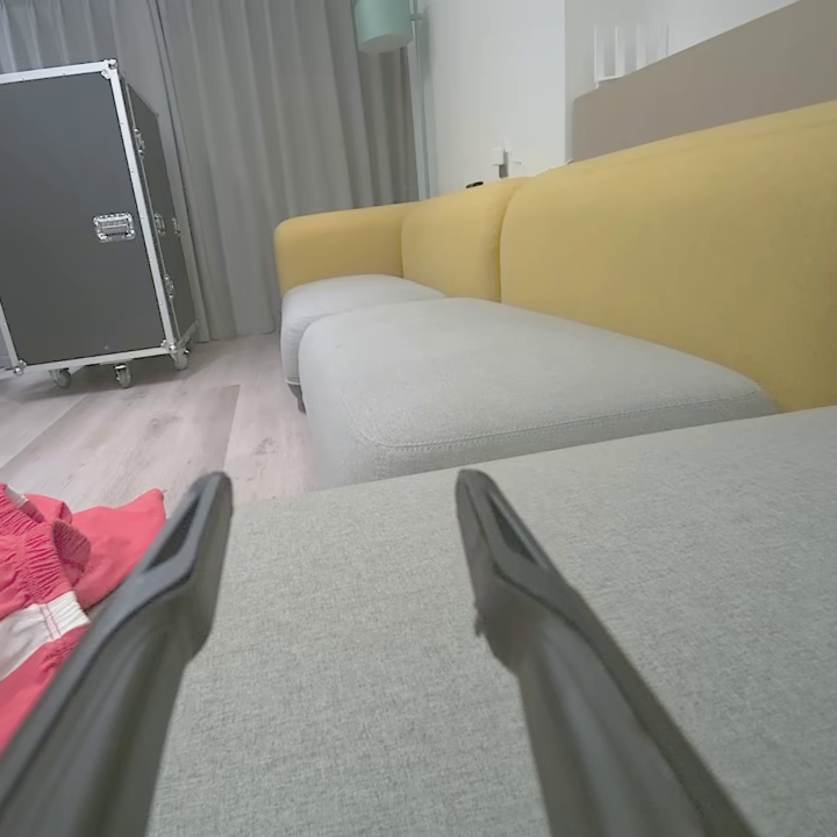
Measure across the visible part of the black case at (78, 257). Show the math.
Physical size ≈ 118.3 cm
Edge pixels: (37, 70), (102, 364)
Size in pixels = √((102 − 37)² + (364 − 70)²) = 301 px
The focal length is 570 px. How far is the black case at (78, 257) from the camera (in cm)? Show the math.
Distance from the camera = focal length × physical size / size in pixels = 570 × 118.3 / 301 = 224.0 cm
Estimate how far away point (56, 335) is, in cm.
251.9
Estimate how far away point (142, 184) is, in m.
2.39
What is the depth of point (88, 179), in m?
2.33
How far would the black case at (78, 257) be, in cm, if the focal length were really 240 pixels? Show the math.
Distance from the camera = focal length × physical size / size in pixels = 240 × 118.3 / 301 = 94.3 cm
